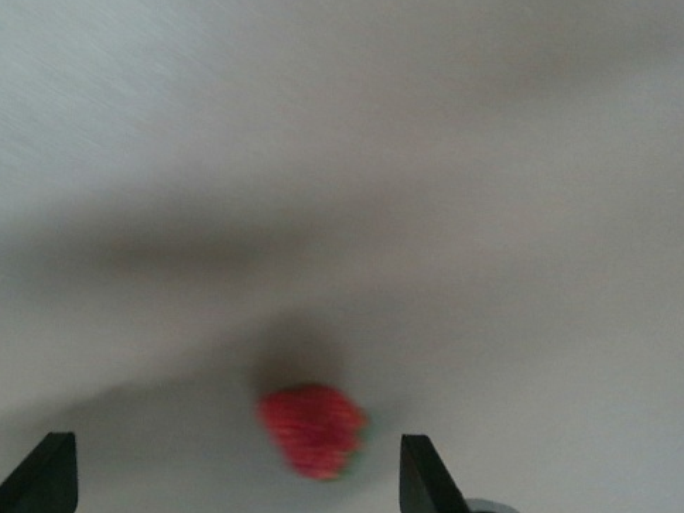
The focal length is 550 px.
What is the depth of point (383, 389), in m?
0.208
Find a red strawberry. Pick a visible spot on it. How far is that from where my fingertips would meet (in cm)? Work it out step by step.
Where the fingertips would meet: at (239, 446), depth ~ 16.4 cm
Red strawberry: at (315, 424), depth ~ 18.8 cm
Ahead = object depth - fingertip depth = 18.8 - 16.4 = 2.4 cm
Right of the fingertips ~ 2.5 cm
Down from the fingertips ~ 0.2 cm
Straight-line distance = sqrt(ahead**2 + right**2 + down**2) = sqrt(2.4**2 + 2.5**2 + 0.2**2) = 3.5 cm
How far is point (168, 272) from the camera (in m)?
0.183
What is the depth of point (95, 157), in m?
0.172
